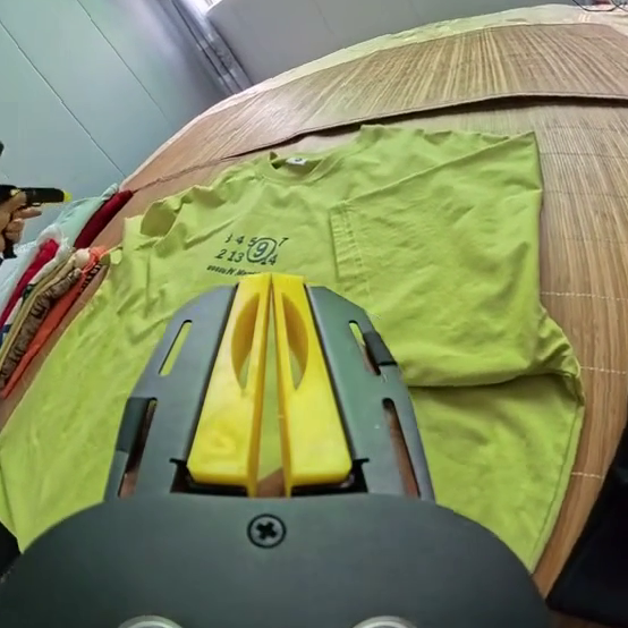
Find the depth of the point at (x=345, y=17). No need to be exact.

The depth is 1.23 m.

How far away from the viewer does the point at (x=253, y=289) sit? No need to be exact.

Somewhere near 0.11 m.

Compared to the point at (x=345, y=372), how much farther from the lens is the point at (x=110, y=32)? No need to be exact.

Around 1.07 m, I think.

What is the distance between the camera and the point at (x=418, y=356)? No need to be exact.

0.18 m.

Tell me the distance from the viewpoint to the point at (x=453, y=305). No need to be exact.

Maybe 0.19 m.

